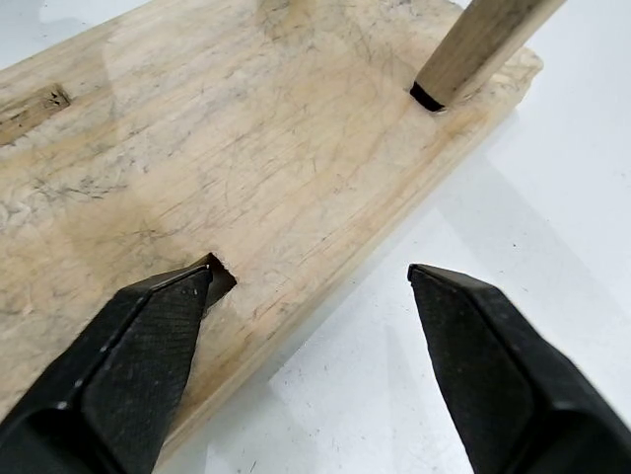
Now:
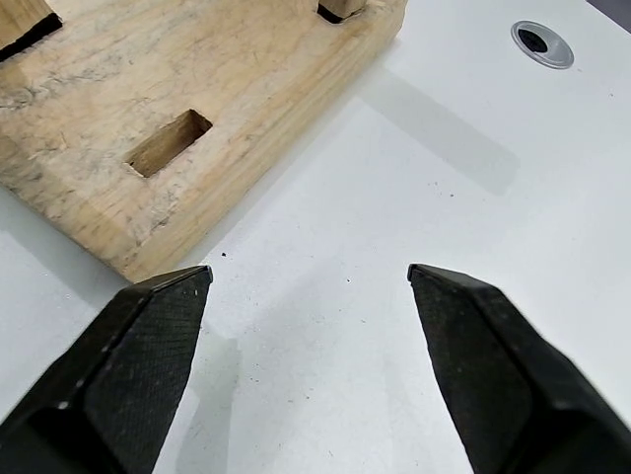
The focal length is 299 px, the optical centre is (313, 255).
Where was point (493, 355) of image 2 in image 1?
on the gripper
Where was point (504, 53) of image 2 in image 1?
out of view
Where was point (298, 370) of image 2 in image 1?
hidden
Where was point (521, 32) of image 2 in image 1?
out of view
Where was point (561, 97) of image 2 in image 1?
out of view
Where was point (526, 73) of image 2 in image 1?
out of view
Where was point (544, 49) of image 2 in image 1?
out of view
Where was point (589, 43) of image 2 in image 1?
out of view
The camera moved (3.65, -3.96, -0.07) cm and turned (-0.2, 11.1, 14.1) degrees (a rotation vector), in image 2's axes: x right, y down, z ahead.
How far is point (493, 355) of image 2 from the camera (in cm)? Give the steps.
Same point in image 1: it moves with the camera, so can't triangulate
Depth: about 5.8 cm
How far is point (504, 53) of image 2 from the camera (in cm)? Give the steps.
Same point in image 1: out of view, so can't triangulate
Depth: about 22.9 cm
